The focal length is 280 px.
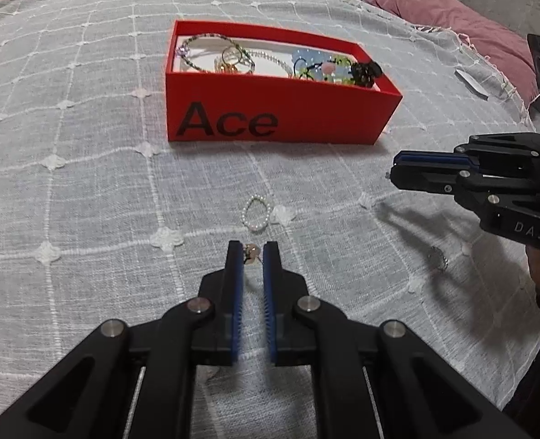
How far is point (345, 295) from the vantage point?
15.3 cm

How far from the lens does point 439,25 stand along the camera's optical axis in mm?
564

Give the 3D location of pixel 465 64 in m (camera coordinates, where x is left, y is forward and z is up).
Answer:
(-0.517, 0.506, 0.369)

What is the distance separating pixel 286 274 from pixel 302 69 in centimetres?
17.4

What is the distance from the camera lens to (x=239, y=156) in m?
0.191

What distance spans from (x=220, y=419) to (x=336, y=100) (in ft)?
0.674

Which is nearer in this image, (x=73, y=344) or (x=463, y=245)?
(x=73, y=344)

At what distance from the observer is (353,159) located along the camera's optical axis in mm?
217

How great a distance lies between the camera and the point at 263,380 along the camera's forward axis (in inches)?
4.72

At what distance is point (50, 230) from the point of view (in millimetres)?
126

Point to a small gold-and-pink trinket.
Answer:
[250, 253]

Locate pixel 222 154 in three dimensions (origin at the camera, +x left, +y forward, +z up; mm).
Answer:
(33, 189, 45)

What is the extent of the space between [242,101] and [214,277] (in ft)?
0.393

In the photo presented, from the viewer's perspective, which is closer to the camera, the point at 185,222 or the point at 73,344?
the point at 73,344

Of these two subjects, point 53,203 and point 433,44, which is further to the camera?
point 433,44

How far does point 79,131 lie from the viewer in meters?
0.166

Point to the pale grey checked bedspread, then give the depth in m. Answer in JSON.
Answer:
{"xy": [36, 148], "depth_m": 0.148}

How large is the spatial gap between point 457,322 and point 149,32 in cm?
42.9

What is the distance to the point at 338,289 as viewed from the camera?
0.507 feet
